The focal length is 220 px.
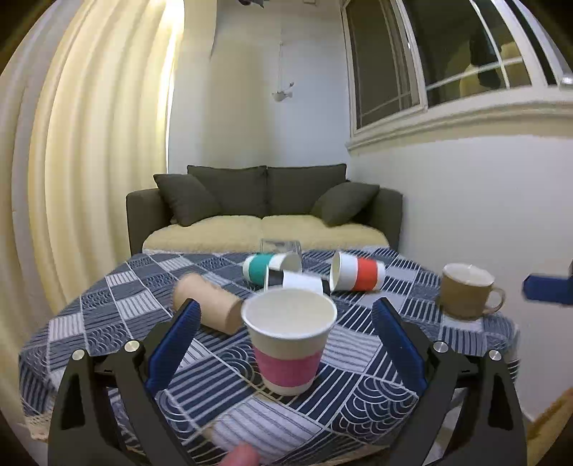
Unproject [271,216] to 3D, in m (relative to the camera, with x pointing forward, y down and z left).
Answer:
(1.354, -0.137, 0.098)

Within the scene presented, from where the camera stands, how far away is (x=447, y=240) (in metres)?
0.703

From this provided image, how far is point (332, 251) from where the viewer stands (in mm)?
628

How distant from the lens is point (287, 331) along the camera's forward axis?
0.174 meters

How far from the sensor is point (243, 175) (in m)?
1.384

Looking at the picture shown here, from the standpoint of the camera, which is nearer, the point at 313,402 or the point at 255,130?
the point at 313,402

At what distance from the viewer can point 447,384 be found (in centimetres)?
4.6

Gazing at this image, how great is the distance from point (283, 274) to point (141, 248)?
892 mm

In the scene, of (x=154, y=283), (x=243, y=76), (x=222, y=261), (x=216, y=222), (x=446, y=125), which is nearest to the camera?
(x=154, y=283)

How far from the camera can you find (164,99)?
1323 mm

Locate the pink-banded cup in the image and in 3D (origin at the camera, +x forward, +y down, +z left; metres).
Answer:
[290,339], at (0.139, 0.068, -0.002)

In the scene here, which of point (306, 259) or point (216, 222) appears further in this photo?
point (216, 222)

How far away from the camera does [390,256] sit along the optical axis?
582 mm

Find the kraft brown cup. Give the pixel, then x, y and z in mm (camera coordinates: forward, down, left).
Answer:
(208, 305), at (257, 83, 100)

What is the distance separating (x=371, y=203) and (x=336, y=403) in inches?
41.91

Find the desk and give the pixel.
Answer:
(376, 387)

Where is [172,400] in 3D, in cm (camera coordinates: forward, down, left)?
(14.7, 15.4, 11.0)

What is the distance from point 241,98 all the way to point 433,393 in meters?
1.769

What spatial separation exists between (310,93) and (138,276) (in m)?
1.627

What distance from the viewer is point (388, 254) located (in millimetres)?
604
